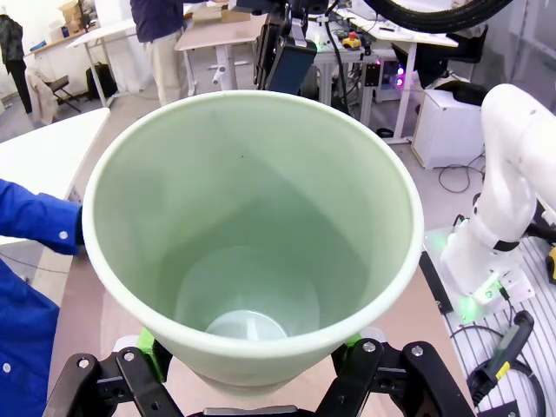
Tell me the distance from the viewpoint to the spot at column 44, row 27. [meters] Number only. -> 2.735
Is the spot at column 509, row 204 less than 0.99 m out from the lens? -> yep
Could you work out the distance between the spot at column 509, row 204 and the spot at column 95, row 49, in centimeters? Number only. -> 382.5
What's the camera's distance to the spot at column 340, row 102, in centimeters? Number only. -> 205.2
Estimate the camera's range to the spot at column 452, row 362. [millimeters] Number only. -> 348
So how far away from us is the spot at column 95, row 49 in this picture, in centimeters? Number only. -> 279.9
